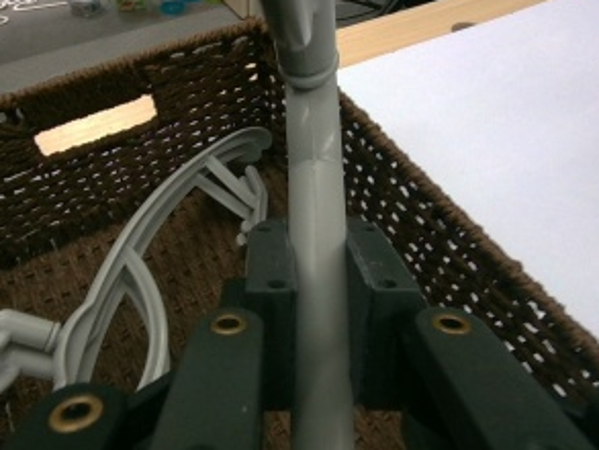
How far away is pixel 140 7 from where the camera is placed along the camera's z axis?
1.79m

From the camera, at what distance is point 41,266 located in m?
0.31

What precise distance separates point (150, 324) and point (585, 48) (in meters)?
0.59

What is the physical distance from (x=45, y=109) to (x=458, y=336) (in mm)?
278

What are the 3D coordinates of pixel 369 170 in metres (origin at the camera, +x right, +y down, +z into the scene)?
(0.041, -0.032, 0.265)

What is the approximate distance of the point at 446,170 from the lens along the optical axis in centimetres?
40.5

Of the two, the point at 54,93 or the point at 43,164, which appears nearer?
the point at 54,93

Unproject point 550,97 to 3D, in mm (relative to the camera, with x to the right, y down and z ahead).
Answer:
(267, -136, 483)

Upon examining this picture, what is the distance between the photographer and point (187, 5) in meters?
1.85

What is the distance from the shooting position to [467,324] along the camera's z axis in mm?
73

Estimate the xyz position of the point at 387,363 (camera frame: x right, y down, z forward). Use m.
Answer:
(0.016, 0.025, 0.080)

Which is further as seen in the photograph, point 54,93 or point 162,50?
point 162,50

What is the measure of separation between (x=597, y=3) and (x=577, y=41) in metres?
0.12

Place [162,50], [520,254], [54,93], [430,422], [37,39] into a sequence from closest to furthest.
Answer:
[430,422]
[54,93]
[162,50]
[520,254]
[37,39]

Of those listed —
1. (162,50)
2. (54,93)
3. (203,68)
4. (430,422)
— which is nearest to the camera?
(430,422)

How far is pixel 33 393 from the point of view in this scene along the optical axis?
25.9 centimetres

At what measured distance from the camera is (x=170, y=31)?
5.665 feet

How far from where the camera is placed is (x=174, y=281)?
12.16 inches

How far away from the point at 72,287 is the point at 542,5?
66.4 centimetres

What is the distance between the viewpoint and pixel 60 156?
0.29m

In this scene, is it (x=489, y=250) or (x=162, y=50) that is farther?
(x=162, y=50)

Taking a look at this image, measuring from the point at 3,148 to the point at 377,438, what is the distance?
285mm

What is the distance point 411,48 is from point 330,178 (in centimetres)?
47.3
